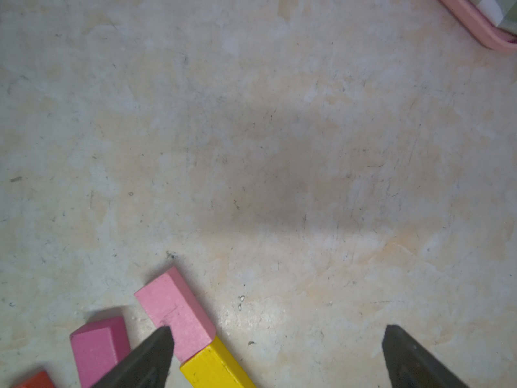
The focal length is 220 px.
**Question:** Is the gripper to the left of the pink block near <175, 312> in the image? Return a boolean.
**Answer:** false

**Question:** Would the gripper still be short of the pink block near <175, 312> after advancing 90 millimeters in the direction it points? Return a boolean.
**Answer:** false

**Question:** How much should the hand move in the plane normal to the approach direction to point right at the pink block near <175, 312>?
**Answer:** 76 millimeters to the left, then 47 millimeters down

